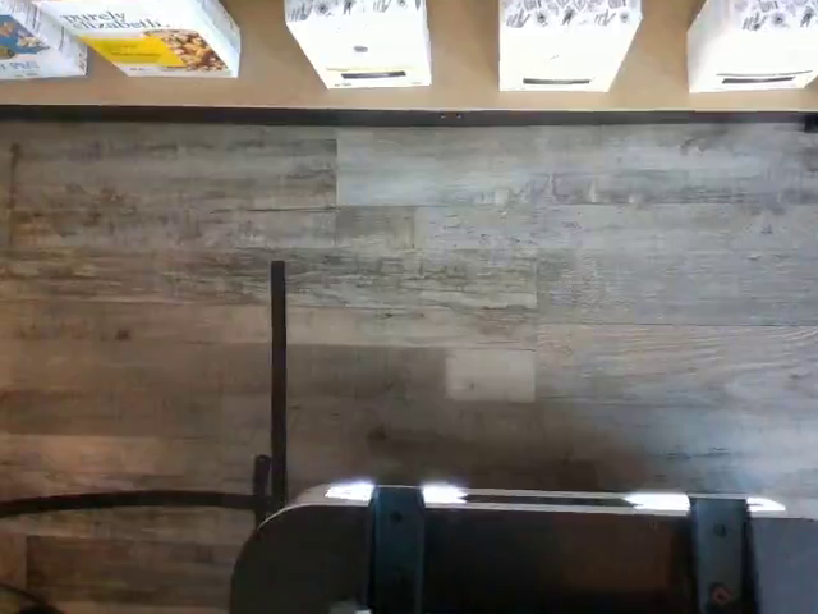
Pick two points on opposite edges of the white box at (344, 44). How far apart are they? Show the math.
Actual span ≈ 12.6 cm
Opposite edges: (299, 44), (428, 44)
Span in the image = 428 - 299 = 129 px
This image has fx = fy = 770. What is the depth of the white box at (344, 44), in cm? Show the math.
Distance = focal length × actual span / span in the image = 770 × 12.6 / 129 = 75.2 cm
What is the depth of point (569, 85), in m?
0.834
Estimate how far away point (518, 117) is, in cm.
89.9
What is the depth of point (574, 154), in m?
0.927
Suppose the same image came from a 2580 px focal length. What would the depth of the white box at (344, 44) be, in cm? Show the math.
Distance = focal length × actual span / span in the image = 2580 × 12.6 / 129 = 252.0 cm
